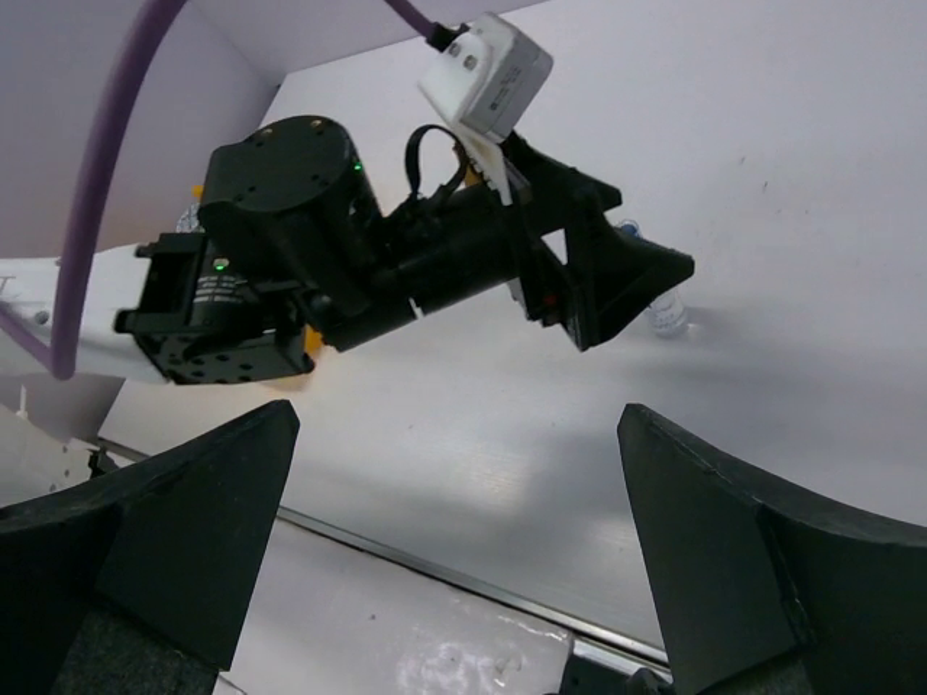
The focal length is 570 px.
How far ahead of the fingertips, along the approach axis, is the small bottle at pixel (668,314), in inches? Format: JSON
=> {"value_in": 8.7}
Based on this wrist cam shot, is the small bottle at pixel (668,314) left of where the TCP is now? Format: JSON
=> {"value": false}
